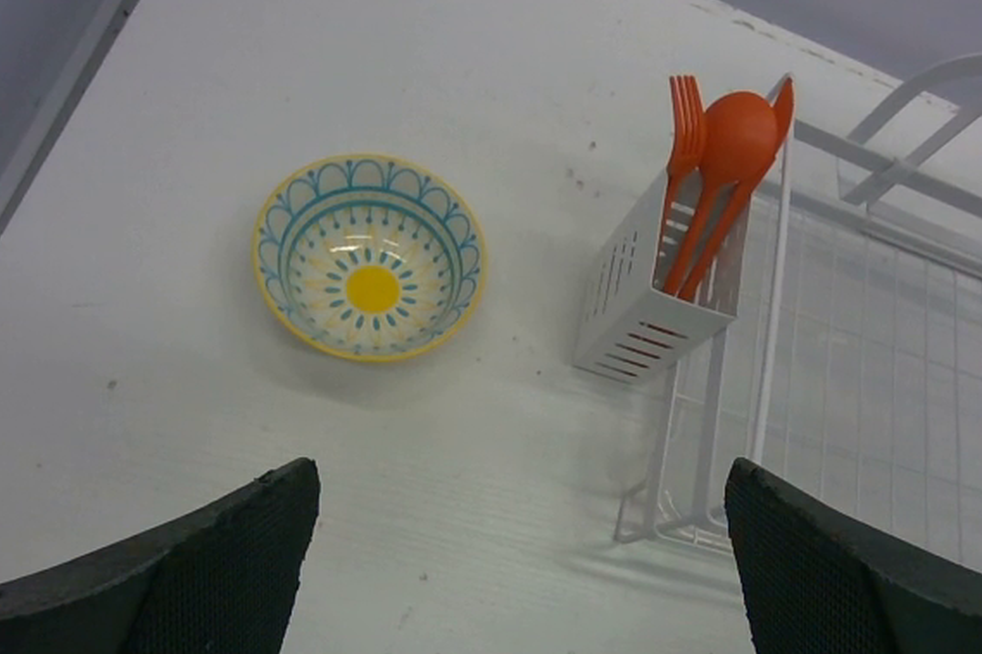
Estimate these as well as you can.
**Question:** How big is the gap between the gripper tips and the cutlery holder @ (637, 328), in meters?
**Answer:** 0.224 meters.

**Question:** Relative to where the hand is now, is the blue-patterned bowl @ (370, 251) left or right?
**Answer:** Left.

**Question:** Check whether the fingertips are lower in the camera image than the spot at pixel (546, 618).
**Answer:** No.

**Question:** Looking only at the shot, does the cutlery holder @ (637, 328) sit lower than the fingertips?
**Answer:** No.

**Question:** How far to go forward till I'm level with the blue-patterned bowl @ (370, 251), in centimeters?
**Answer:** 24.9 centimeters.

